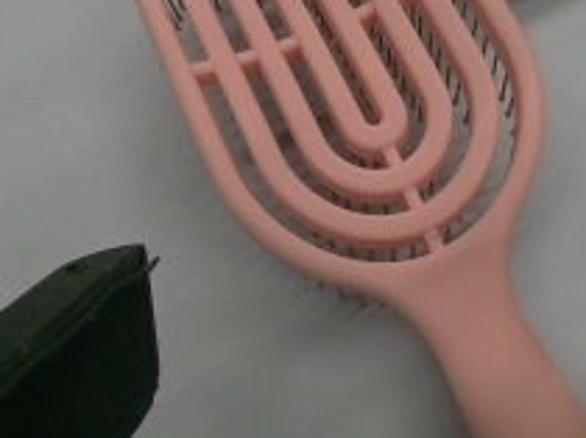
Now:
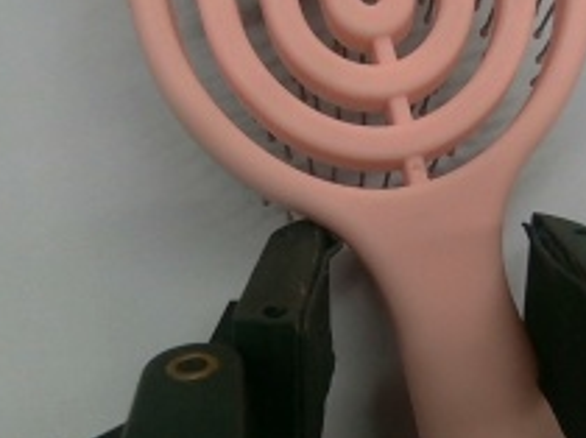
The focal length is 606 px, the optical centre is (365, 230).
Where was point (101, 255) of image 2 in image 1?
[197, 346]
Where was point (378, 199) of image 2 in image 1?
[408, 268]
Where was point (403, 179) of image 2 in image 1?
[425, 249]
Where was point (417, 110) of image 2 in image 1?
[425, 194]
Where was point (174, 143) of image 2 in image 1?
[241, 249]
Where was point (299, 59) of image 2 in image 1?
[336, 172]
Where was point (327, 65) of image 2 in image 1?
[350, 174]
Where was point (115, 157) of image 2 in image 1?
[197, 267]
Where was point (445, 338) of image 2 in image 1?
[481, 366]
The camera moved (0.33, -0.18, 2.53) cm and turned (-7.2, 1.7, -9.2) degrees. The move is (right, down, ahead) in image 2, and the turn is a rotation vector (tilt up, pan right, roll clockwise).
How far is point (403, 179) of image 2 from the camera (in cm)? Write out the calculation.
In image 1: (425, 249)
Lens distortion: small
Without the rotation = (425, 249) rotated by (7.2, -1.7, 9.2) degrees = (409, 181)
Disparity in x = 409 - 403 = 6 px, too small to triangulate
Depth ≈ 8.6 cm
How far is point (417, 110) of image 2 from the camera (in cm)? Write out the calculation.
In image 1: (425, 194)
Lens distortion: small
Without the rotation = (425, 194) rotated by (7.2, -1.7, 9.2) degrees = (419, 126)
Disparity in y = 126 - 110 = 16 px
Pixels from centre = 126 - 230 = -104 px
Depth = (focal length * move down - pixels from centre * move ahead) / disparity = (606 * (-0.18) - (-104) * 2.53) / 16 = (-109.08 - (-263.12)) / 16 = 154.04 / 16 = 9.6 cm
